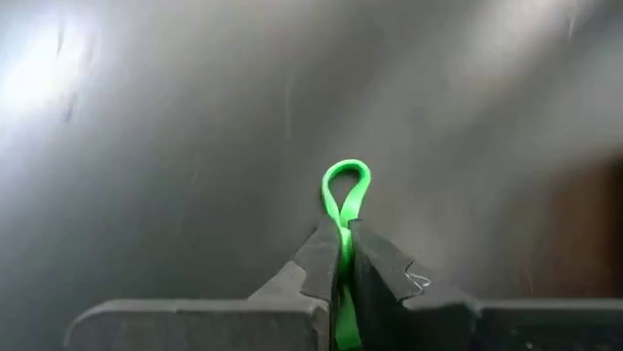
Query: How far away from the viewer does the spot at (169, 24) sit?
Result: It's about 130mm away.
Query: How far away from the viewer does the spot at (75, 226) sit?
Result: It's about 99mm away.
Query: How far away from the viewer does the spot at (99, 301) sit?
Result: It's about 92mm away.
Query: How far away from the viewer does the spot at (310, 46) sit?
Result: It's about 133mm away.
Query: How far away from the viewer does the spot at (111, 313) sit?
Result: It's about 35mm away.
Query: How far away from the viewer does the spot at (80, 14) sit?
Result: It's about 127mm away.
